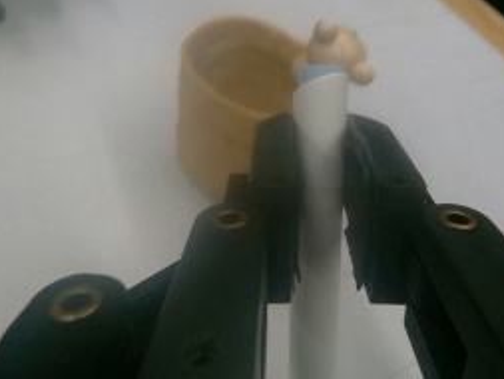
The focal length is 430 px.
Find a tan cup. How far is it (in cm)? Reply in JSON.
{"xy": [240, 52], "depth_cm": 23.6}
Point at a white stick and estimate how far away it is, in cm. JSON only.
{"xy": [321, 94], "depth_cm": 8.5}
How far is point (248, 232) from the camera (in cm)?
6.8
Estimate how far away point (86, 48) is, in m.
0.300
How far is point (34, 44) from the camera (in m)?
0.293
